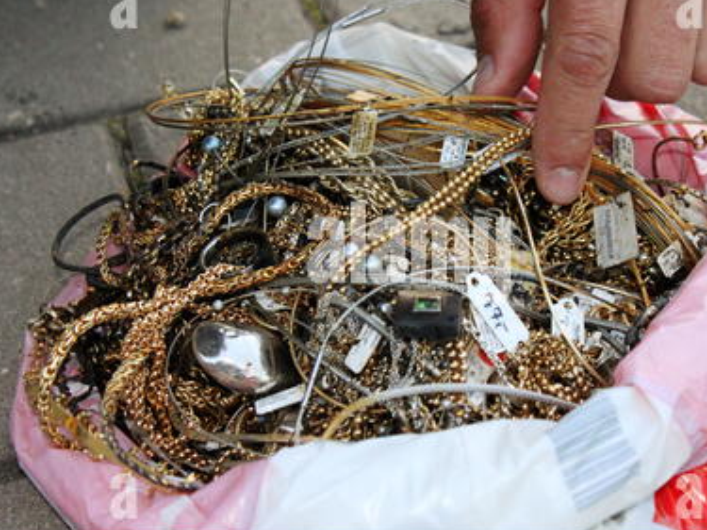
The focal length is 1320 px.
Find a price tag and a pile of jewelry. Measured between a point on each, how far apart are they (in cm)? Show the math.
Price tag: pixel (496, 312), depth ~ 38.8 cm
Pile of jewelry: pixel (349, 274), depth ~ 39.4 cm
Difference across the image ~ 4.5 cm
Depth difference = 39.4 - 38.8 = 0.6 cm
Distance = sqrt(difference across the image**2 + depth difference**2) = sqrt(4.5**2 + 0.6**2) = 4.5 cm
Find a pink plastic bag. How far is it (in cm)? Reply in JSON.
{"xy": [662, 372], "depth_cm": 35.4}
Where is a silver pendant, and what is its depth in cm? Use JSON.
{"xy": [242, 357], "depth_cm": 37.7}
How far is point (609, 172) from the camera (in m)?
0.420
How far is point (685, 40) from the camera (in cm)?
37.5
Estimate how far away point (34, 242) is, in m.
0.465
